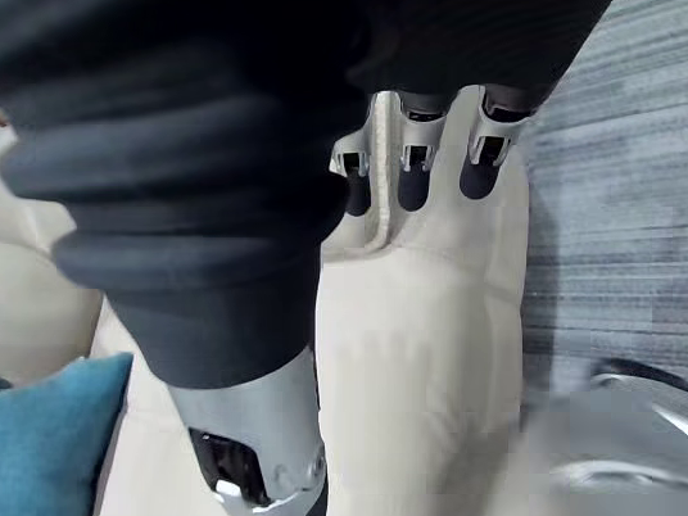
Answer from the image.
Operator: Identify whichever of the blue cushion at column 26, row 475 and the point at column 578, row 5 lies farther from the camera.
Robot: The blue cushion at column 26, row 475
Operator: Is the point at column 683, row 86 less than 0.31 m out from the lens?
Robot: No
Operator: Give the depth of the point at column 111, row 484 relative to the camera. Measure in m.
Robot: 0.423 m
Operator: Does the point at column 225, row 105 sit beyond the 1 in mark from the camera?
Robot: Yes
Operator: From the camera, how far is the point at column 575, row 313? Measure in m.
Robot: 0.529 m
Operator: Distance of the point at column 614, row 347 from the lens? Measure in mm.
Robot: 493 mm
